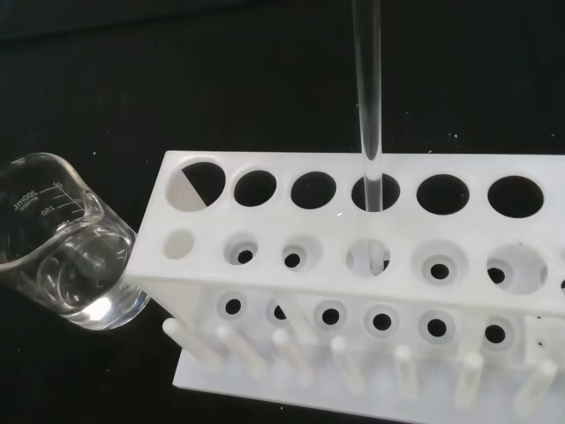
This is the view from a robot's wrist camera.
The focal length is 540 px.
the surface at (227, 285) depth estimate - 23.5 cm
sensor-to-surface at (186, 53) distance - 45.0 cm
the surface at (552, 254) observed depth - 20.7 cm
